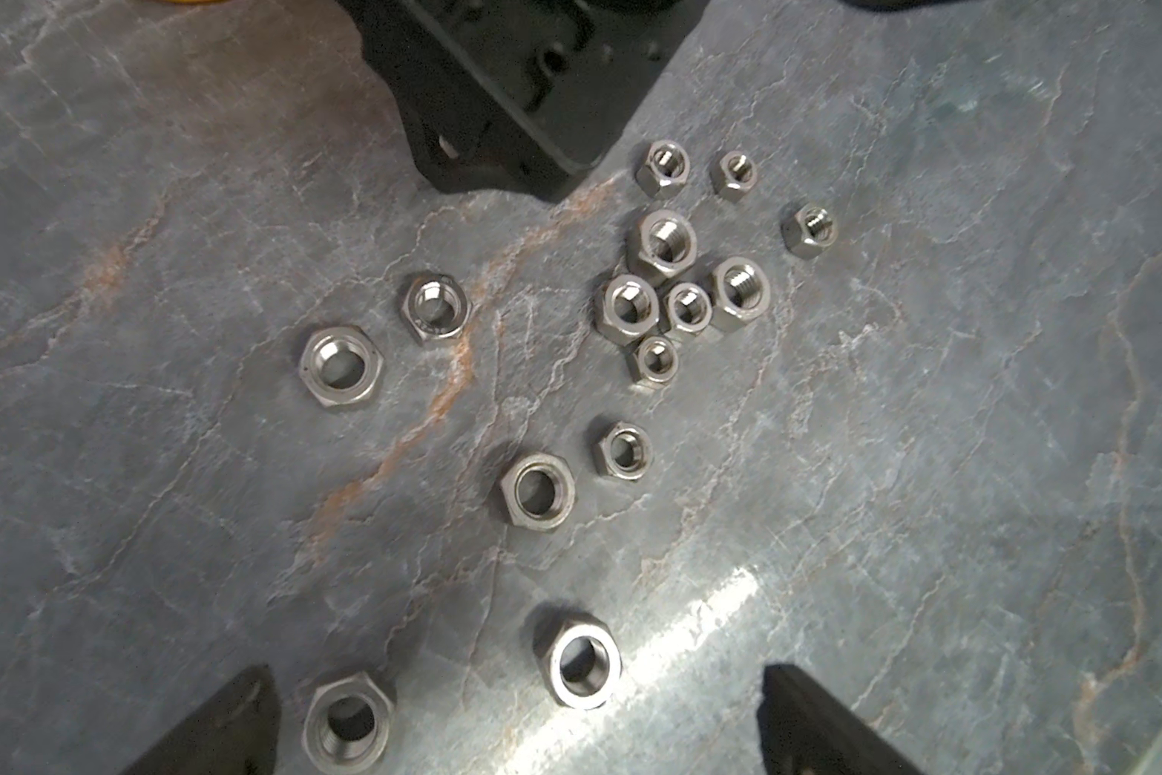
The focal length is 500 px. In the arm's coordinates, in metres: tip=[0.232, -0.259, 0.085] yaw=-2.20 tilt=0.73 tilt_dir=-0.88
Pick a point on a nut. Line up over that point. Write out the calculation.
Nut: pixel (350, 709)
Spot straight below the gripper: (466, 626)
Offset right in the picture ≈ -0.035 m
Offset up in the picture ≈ -0.020 m
Picture right, in the arm's axes = (cos(yaw), sin(yaw)) = (cos(-2.20), sin(-2.20)) = (-0.589, -0.808)
Picture up, in the arm's axes = (-sin(yaw), cos(yaw)) = (0.808, -0.589)
Move = offset right * picture right + offset up * picture up = -0.035 * (-0.589, -0.808) + (-0.020) * (0.808, -0.589) = (0.004, 0.040) m
Goal = tip + move = (0.232, -0.259) + (0.004, 0.040) = (0.236, -0.219) m
Length of the move = sqrt(0.004^2 + 0.040^2) = 0.040 m
Lined up to begin with (within 0.02 m)? 0.040 >= 0.02, so no
